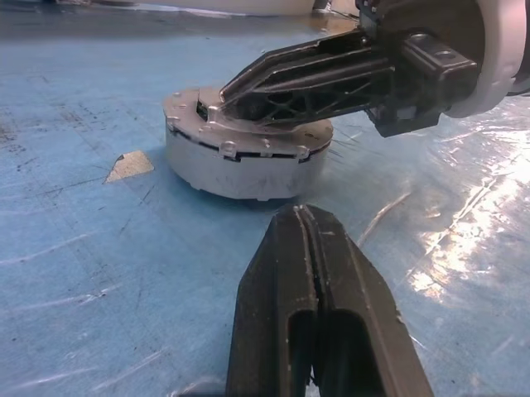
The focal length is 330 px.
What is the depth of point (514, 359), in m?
0.12
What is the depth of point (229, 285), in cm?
13.0
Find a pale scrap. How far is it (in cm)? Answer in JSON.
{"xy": [129, 166], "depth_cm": 18.8}
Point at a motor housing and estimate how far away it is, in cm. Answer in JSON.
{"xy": [241, 169], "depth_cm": 15.0}
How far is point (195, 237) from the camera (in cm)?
14.9
